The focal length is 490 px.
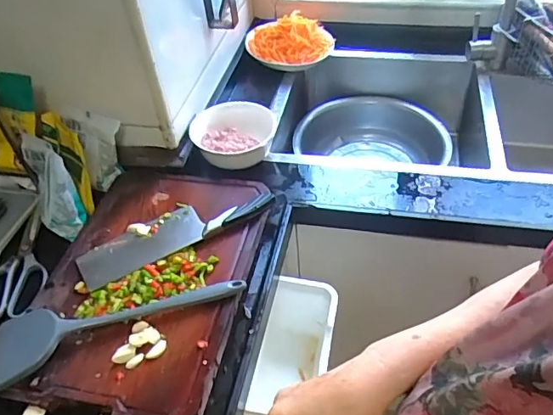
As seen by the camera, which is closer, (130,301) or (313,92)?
(130,301)

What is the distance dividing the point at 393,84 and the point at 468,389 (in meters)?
0.959

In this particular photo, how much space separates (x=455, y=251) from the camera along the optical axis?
2.576 feet

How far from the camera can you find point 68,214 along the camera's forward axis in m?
0.758

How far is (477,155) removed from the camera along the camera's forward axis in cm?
125.5

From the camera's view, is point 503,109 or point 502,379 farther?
point 503,109

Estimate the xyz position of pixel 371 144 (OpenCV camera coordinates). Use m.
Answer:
(0.233, -0.154, 1.188)

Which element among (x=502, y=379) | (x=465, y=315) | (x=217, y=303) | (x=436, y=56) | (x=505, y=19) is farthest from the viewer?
(x=436, y=56)

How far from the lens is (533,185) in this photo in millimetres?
793

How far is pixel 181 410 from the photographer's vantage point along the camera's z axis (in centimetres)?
55.6

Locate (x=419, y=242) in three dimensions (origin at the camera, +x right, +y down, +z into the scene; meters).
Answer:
(0.231, 0.056, 0.785)

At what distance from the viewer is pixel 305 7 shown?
1154mm

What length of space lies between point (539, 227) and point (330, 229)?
1.056ft

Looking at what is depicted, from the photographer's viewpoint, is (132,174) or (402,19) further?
(402,19)

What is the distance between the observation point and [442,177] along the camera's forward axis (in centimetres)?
82.2

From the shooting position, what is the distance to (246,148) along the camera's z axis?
0.852 meters

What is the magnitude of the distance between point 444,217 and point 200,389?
1.446ft

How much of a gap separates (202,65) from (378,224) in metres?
0.523

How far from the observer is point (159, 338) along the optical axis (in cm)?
62.1

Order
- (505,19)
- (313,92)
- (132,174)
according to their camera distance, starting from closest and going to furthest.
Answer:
(132,174) < (505,19) < (313,92)

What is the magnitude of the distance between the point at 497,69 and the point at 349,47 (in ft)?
1.054

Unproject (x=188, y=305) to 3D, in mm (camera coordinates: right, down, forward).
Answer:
(-114, 126, 644)

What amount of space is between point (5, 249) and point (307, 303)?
1.545 feet
